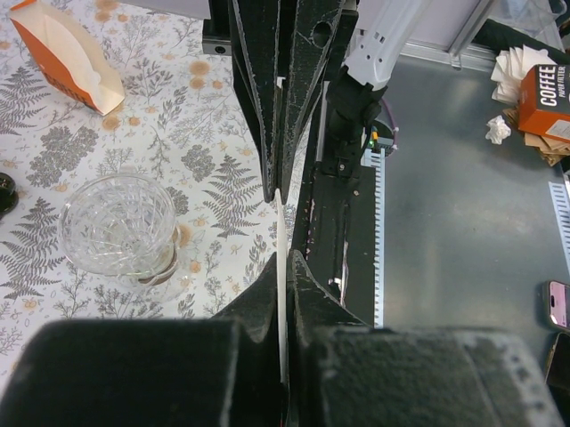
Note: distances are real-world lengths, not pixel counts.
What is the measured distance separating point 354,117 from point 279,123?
0.43m

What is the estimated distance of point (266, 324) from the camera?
0.246ft

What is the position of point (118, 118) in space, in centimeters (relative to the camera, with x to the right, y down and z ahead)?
(-30.8, -17.2, 61.9)

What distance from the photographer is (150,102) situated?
643 mm

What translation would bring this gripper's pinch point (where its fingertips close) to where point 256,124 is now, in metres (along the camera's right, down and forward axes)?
(-0.016, -0.069, 0.041)

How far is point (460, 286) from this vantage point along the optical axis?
56.7 centimetres

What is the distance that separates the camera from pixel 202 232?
0.55 metres

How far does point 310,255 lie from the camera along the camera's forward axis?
55.6 centimetres

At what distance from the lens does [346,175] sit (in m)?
0.62

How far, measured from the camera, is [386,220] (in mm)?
601

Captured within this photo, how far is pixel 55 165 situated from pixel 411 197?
0.61 m

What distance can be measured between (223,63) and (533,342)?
74.6 cm

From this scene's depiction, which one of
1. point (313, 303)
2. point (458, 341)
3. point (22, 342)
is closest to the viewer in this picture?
point (458, 341)

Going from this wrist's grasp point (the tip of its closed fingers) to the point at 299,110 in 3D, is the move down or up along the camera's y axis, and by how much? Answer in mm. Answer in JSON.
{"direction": "up", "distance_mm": 66}

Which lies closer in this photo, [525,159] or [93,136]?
[93,136]

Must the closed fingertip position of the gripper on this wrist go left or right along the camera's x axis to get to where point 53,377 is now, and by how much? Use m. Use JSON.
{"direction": "left", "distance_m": 0.019}

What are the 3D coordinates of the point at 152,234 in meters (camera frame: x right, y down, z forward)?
(-0.133, 0.019, 0.336)

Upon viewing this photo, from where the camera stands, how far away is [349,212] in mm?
597

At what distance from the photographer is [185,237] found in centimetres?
54.4

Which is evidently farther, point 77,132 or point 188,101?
point 188,101

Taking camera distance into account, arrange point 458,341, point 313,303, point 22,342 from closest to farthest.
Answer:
point 458,341, point 313,303, point 22,342

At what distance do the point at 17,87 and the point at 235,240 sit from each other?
0.49m

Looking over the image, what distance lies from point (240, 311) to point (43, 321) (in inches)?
20.39

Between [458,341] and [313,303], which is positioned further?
[313,303]

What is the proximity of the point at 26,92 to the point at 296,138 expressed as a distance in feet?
2.23

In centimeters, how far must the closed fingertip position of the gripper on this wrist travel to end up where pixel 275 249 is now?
40.8

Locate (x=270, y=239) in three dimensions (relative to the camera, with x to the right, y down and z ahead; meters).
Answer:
(-0.032, 0.040, 0.562)
